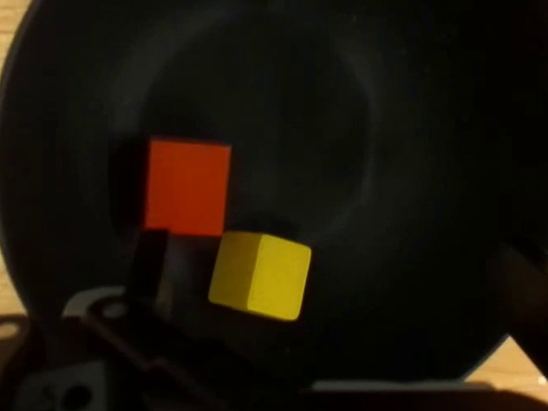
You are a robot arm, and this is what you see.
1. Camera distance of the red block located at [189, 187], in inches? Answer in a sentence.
In this image, the depth of the red block located at [189, 187] is roughly 8.0 inches.
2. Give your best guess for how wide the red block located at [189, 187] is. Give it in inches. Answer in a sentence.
The red block located at [189, 187] measures 1.1 inches across.
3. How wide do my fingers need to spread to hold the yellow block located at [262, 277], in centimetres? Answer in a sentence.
The physical width of the yellow block located at [262, 277] comes out to 3.4 centimetres.
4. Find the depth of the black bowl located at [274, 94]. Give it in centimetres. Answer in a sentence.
The distance between the lens and the black bowl located at [274, 94] is 22.0 centimetres.
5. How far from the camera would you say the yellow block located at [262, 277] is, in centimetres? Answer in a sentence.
The z-distance from the camera to the yellow block located at [262, 277] is 20.9 centimetres.
